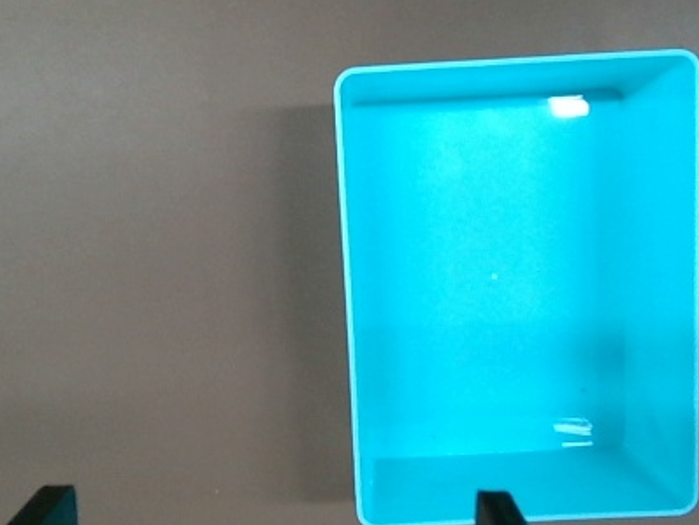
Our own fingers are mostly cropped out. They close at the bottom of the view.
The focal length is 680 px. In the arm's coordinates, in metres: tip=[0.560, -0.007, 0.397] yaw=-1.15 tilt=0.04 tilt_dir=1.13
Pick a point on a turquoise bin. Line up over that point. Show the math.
Turquoise bin: at (520, 194)
Going straight down, the gripper lands at: (323, 292)
Error right in the image ≈ 0.158 m
Error up in the image ≈ 0.078 m
Image right, in the arm's axes = (cos(yaw), sin(yaw)) = (cos(-1.15), sin(-1.15)) = (0.408, -0.913)
Image up, in the arm's axes = (-sin(yaw), cos(yaw)) = (0.913, 0.408)
Move = error right * image right + error up * image up = 0.158 * (0.408, -0.913) + 0.078 * (0.913, 0.408) = (0.136, -0.112) m
Goal = tip + move = (0.560, -0.007) + (0.136, -0.112) = (0.696, -0.119) m
Length of the move = sqrt(0.136^2 + (-0.112)^2) = 0.176 m
Lined up before the move (within 0.02 m)? 0.176 >= 0.02, so no
